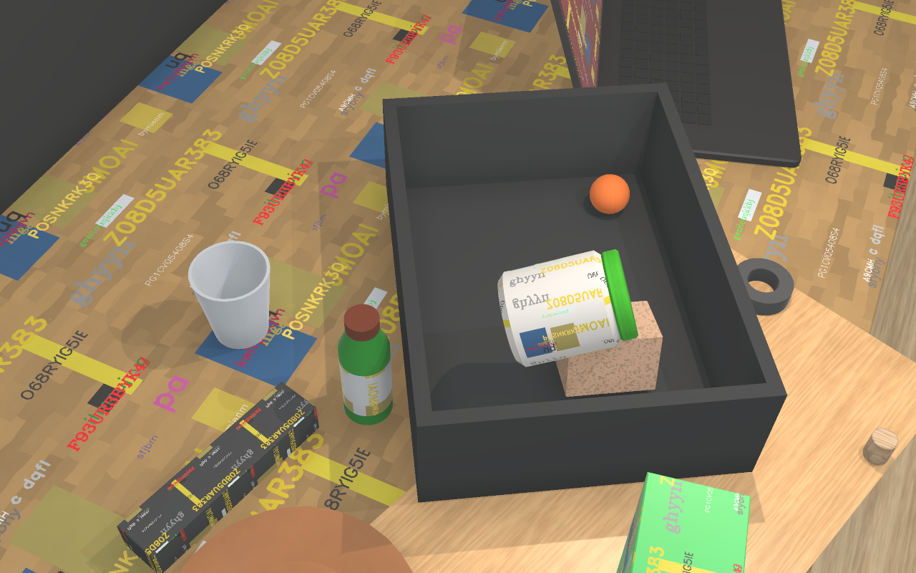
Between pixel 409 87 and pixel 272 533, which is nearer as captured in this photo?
pixel 272 533

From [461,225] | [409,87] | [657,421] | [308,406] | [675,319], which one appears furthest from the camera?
[409,87]

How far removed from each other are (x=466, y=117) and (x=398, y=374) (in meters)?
0.283

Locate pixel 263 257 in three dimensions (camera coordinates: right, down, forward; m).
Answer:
(-0.182, -0.027, 0.972)

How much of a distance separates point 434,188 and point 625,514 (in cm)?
43.4

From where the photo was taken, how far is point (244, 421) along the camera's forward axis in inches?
35.96

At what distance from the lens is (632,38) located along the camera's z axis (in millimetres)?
1327

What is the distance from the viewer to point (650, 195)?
113.7cm

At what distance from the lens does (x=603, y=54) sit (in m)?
1.305

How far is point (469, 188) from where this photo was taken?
1.152m

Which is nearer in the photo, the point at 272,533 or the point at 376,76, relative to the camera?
the point at 272,533

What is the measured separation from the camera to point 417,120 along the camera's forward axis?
1.078 metres

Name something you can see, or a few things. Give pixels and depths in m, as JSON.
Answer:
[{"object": "jar", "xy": [566, 307], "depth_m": 0.852}, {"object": "laptop", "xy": [699, 66], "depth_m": 1.292}]

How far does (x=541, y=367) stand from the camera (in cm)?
99.5

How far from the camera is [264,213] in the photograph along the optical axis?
1.128m

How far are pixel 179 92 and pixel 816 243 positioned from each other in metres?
0.761

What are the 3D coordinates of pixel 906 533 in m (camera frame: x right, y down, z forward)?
(0.702, 0.387, 1.625)

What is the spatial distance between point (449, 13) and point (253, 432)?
2.291 ft
